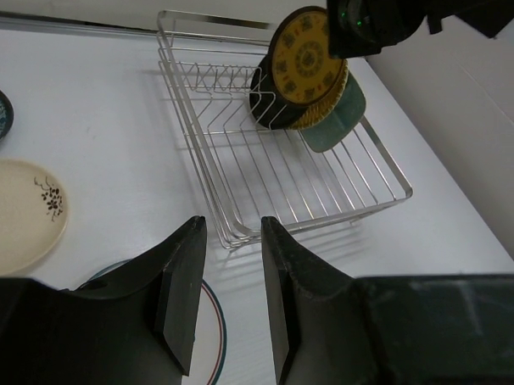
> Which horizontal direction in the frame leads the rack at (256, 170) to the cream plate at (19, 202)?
left
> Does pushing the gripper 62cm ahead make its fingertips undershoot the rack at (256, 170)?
no
